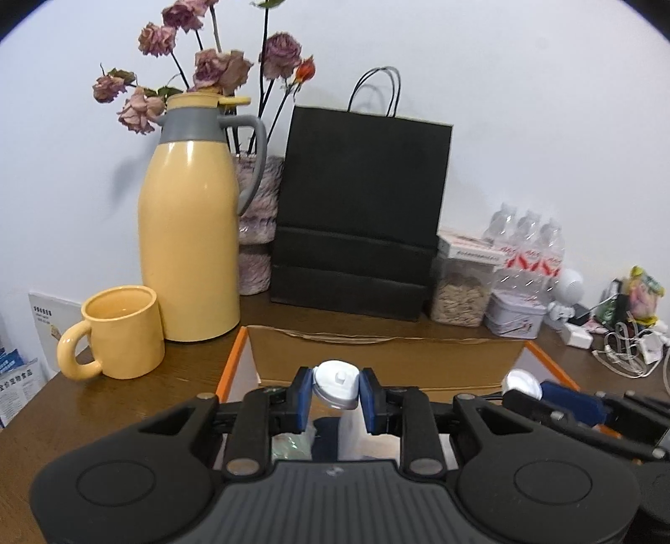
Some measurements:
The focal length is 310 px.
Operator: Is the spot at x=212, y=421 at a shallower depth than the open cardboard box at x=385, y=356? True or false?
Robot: True
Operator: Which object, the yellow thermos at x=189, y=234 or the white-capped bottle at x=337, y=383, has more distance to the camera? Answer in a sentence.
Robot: That would be the yellow thermos.
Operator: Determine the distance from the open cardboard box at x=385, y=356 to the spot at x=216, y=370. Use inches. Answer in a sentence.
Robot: The distance is about 7.5 inches.
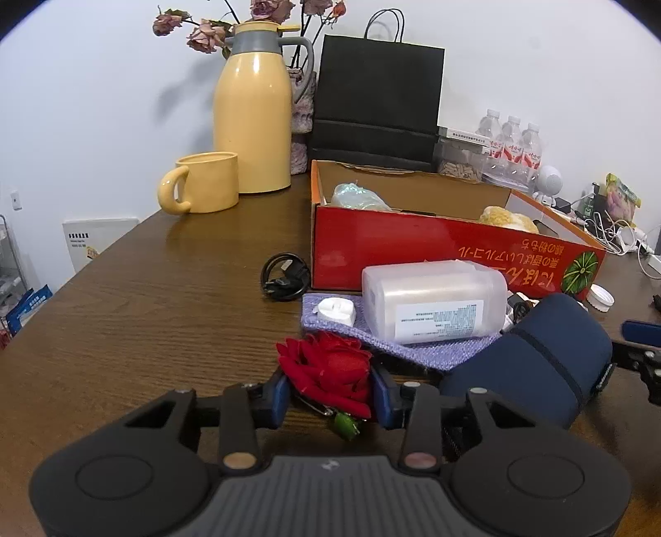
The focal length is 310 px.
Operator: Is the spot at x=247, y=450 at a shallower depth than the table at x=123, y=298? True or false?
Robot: True
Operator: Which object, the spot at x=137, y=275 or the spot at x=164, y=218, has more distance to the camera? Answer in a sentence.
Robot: That would be the spot at x=164, y=218.
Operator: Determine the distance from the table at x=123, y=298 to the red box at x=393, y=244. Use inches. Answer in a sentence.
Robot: The distance is about 9.2 inches.
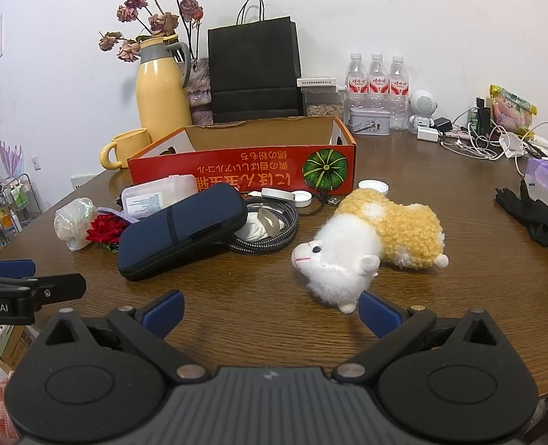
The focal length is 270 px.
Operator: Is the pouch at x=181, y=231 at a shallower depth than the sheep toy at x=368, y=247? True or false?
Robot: False
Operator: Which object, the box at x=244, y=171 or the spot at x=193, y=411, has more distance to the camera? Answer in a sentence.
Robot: That would be the box at x=244, y=171.
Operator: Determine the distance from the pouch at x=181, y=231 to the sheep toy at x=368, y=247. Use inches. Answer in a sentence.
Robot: The distance is about 6.4 inches.
